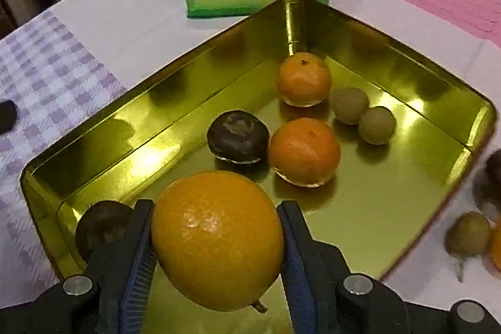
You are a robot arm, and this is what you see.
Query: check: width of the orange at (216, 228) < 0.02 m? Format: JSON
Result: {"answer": false}
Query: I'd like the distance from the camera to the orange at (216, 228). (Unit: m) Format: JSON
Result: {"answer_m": 0.096}
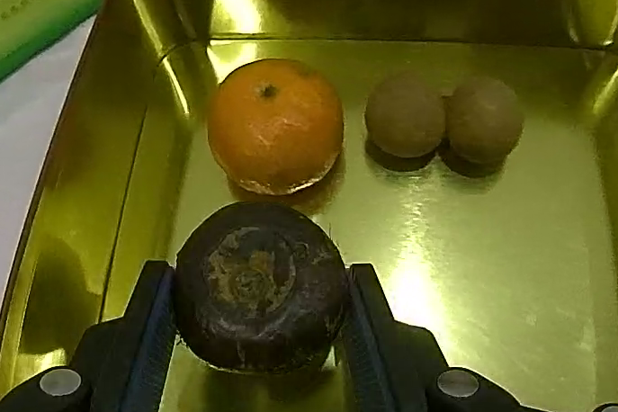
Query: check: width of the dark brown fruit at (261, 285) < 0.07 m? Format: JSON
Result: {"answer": true}
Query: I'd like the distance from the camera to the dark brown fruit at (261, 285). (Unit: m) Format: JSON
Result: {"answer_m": 0.101}
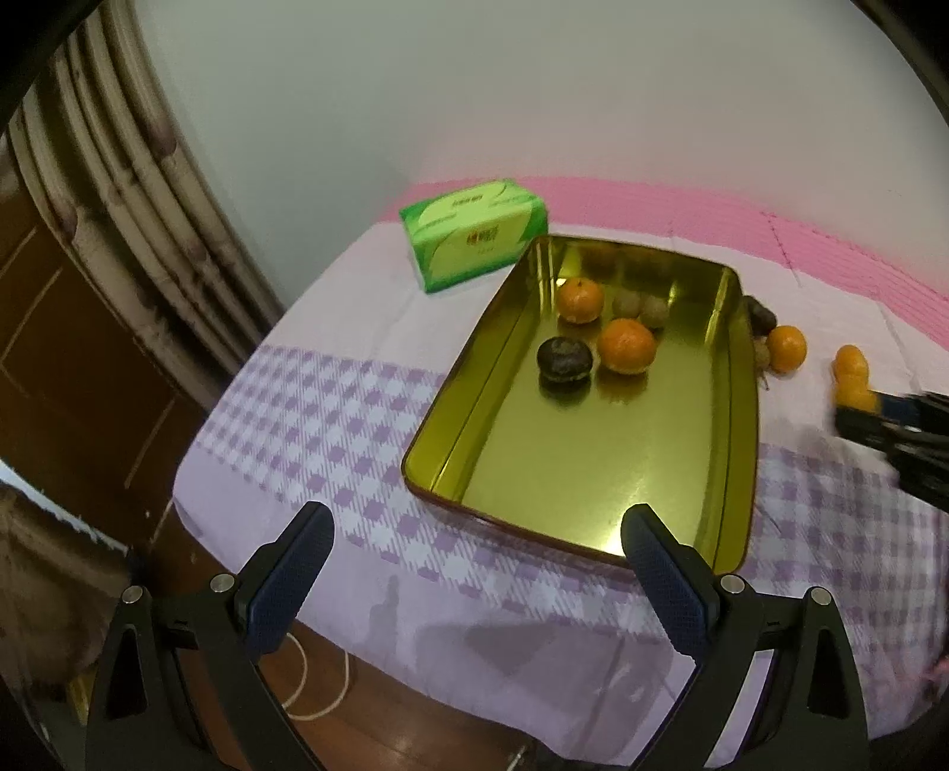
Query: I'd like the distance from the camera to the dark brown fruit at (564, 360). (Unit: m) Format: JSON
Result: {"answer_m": 0.233}
